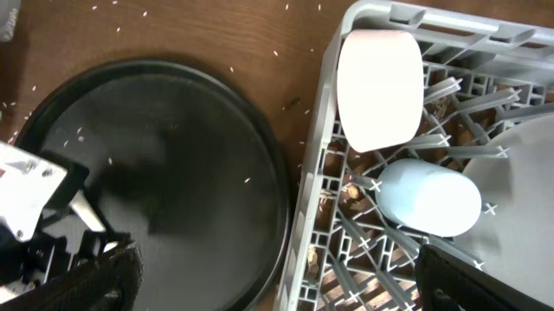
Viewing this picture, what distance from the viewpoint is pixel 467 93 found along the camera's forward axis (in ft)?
1.075

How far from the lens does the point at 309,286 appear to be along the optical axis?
33.4cm

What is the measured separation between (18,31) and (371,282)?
1.825 feet

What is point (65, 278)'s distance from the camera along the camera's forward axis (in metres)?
0.067

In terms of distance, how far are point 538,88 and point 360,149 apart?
0.845ft

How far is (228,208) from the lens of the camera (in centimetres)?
35.3

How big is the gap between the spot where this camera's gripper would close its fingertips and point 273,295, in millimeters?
295

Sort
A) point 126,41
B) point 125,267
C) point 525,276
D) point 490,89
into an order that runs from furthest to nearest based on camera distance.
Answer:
point 126,41
point 490,89
point 525,276
point 125,267

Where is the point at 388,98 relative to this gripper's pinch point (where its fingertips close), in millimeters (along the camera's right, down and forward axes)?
(91, -81, 129)

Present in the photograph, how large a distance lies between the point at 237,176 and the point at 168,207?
98 millimetres

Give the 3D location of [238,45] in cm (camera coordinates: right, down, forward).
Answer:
(-4.6, -14.0, 35.7)

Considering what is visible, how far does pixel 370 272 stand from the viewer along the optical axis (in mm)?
332

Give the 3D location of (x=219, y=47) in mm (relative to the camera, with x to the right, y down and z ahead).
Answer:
(-70, -137, 358)

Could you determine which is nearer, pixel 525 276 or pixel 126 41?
pixel 525 276

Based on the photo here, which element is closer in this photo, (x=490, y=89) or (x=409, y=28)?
(x=409, y=28)

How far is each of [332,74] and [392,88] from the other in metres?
0.055

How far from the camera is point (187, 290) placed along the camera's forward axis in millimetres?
356

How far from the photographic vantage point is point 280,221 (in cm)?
34.7

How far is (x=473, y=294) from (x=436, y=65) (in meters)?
0.326

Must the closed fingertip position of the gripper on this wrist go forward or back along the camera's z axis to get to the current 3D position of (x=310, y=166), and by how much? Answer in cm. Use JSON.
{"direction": "forward", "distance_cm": 18.8}

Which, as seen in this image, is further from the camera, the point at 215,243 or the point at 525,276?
the point at 215,243

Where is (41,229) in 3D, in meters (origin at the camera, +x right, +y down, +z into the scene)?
(-0.207, 0.066, 0.246)

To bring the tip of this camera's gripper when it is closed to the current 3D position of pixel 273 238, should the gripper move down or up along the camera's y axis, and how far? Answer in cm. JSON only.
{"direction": "down", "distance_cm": 6.8}

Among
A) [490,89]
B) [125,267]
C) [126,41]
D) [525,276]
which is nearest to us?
[125,267]

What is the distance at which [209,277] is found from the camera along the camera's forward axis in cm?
35.4

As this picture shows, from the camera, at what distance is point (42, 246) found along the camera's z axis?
0.244m

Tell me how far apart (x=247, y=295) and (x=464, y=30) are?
37.0 centimetres
